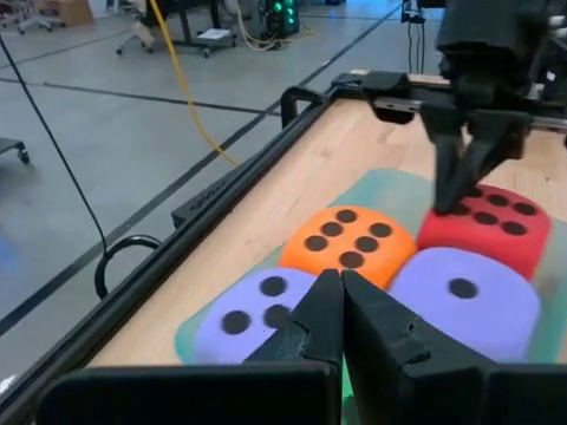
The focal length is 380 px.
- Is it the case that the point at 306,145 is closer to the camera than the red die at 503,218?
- No.
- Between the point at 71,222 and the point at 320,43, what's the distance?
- 3.40 metres.
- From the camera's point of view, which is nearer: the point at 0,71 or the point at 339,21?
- The point at 0,71.
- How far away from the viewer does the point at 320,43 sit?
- 4.27 metres.
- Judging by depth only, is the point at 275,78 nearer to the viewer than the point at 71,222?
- No.
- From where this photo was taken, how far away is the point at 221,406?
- 0.04 metres.
